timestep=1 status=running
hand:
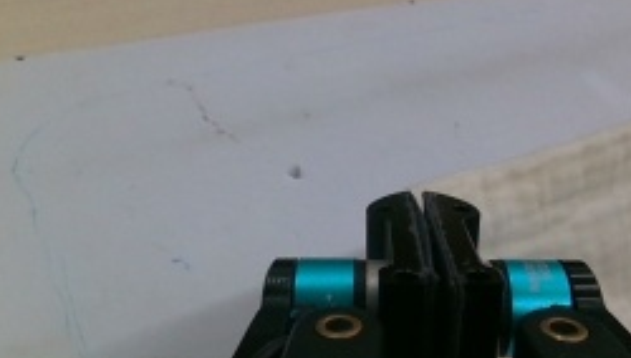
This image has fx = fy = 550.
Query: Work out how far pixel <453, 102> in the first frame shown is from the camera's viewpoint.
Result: Around 265mm.
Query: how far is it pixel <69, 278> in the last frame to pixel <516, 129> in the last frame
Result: Around 201mm.
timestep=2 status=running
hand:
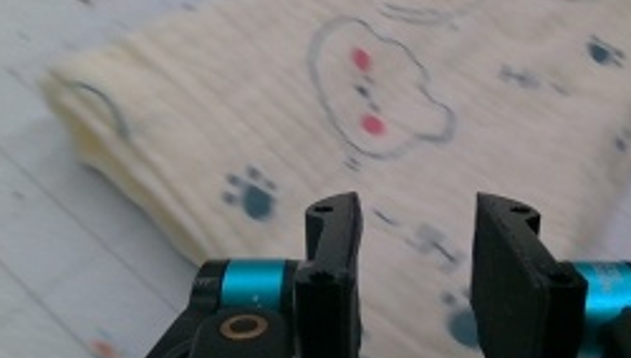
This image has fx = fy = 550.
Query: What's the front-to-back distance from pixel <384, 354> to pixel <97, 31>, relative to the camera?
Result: Around 64mm.
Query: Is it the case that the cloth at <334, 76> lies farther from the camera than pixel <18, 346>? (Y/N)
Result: Y.
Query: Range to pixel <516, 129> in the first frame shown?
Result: Around 260mm.
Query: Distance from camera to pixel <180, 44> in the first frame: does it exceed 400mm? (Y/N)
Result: N.
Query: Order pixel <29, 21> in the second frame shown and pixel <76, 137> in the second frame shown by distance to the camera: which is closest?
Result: Pixel <76, 137> in the second frame shown.
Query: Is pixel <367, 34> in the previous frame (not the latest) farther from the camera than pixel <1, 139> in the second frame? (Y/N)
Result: Y.
